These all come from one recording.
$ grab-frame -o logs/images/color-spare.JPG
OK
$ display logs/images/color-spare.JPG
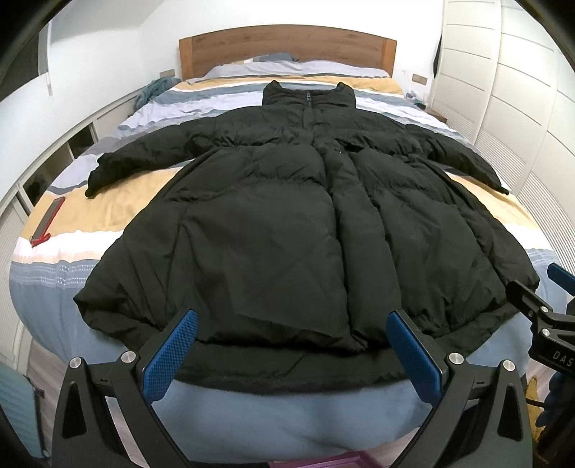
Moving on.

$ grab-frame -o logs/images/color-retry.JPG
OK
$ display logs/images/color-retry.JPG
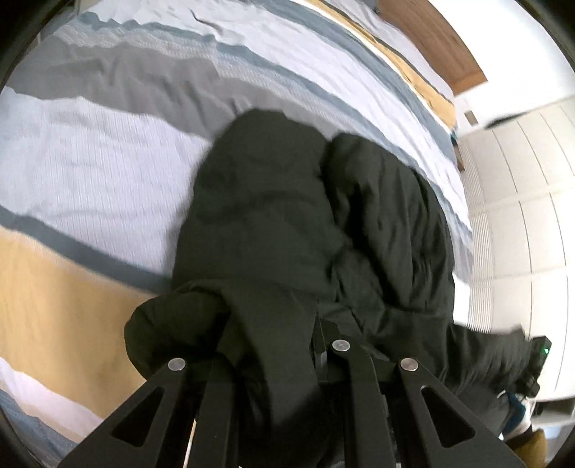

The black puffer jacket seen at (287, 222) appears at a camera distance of 19.8 centimetres.
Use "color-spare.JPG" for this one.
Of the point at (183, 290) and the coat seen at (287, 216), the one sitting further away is the coat seen at (287, 216).
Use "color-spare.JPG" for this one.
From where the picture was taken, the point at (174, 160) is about 39.1 centimetres away.
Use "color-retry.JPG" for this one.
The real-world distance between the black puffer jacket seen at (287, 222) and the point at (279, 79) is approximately 31.4 centimetres.
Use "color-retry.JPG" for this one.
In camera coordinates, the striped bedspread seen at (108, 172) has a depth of 17.4 centimetres.
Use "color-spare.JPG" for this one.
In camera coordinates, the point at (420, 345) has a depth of 7.2 centimetres.
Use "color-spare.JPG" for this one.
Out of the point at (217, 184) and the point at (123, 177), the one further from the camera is the point at (123, 177).
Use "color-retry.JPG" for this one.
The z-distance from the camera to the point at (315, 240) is 20.8 centimetres.
